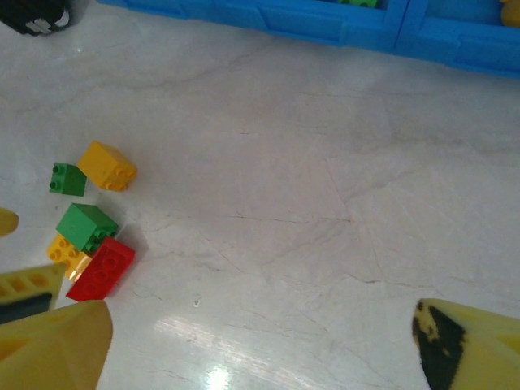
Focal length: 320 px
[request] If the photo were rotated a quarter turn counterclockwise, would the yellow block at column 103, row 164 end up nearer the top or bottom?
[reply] Bottom.
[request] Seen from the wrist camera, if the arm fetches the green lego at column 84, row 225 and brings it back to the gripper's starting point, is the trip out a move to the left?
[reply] Yes.
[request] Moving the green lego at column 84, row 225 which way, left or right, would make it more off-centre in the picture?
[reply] Left.
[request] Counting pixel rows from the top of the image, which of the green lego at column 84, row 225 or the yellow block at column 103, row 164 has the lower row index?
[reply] The yellow block.
